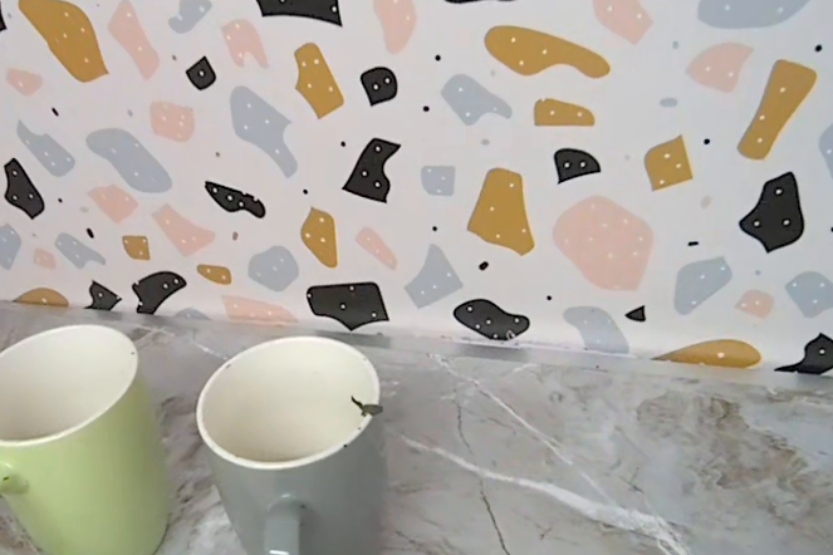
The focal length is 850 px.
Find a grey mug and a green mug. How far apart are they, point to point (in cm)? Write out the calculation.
Grey mug: at (288, 398), depth ≈ 40.2 cm
Green mug: at (70, 466), depth ≈ 37.7 cm
Offset across the image ≈ 9.9 cm
Depth offset = 40.2 − 37.7 = 2.5 cm
Straight-line distance = √(offset across the image² + depth offset²) = √(9.9² + 2.5²) = 10.2 cm
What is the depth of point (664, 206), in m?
0.486
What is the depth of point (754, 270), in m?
0.490
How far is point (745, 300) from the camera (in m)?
0.502
